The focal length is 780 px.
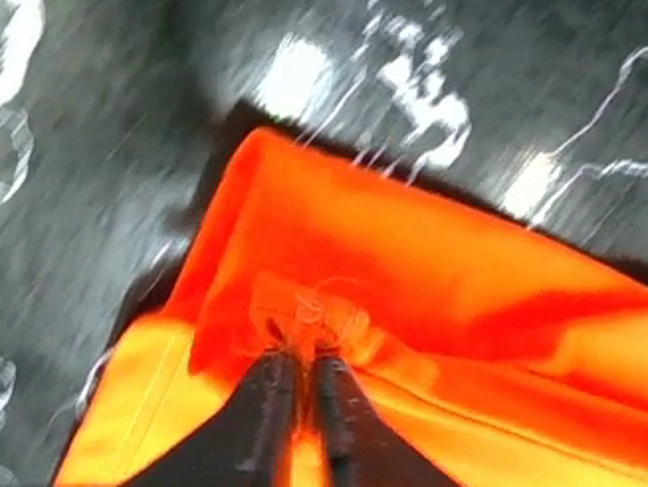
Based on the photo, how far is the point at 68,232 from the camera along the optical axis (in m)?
0.18

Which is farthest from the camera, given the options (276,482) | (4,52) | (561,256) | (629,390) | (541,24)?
(629,390)

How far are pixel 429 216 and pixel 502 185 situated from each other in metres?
0.02

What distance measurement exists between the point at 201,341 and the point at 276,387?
79 mm

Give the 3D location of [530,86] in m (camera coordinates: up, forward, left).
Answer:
(0.039, 0.193, -0.051)

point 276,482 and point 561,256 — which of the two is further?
point 561,256

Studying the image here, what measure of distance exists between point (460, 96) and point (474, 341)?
0.07 metres

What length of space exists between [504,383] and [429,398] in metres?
0.03

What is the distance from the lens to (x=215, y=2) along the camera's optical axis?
169mm

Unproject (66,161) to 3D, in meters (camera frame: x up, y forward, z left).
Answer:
(0.019, 0.177, 0.059)

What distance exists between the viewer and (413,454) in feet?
0.30

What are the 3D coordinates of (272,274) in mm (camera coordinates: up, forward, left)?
(-8, 193, 13)

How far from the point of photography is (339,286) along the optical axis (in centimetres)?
20.0

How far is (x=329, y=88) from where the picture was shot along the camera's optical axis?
0.18 metres

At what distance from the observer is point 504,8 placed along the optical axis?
18.4 centimetres

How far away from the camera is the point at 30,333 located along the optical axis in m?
0.19

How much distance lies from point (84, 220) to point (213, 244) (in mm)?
31

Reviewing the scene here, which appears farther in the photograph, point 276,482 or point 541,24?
point 541,24

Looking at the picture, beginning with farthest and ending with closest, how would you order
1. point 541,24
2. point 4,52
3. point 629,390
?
1. point 629,390
2. point 541,24
3. point 4,52

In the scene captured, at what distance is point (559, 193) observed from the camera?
20.9cm

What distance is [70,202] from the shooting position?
0.18 metres

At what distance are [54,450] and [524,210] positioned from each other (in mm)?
145

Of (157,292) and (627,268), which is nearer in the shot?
(157,292)
